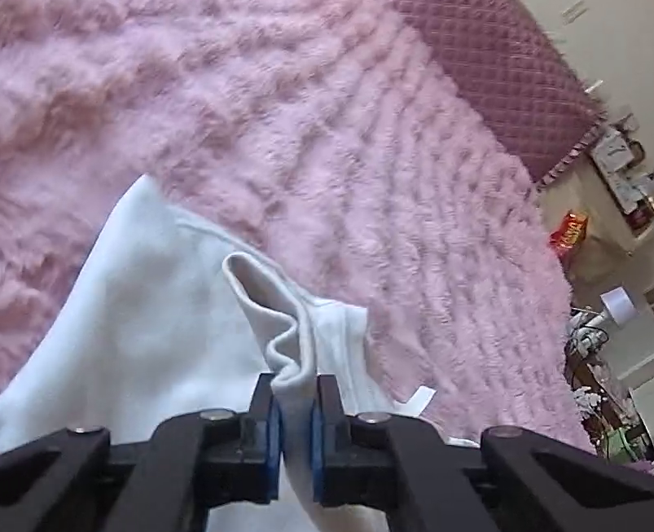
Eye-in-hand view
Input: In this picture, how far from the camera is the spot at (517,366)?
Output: 82 centimetres or so.
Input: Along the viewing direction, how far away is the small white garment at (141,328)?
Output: About 25 centimetres.
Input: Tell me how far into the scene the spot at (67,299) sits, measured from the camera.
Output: 23 centimetres, roughly.
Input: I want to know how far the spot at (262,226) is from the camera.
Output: The camera is 41 centimetres from the spot at (262,226).
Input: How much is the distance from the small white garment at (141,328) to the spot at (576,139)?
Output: roughly 184 centimetres
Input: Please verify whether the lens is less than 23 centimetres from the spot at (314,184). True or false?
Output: false
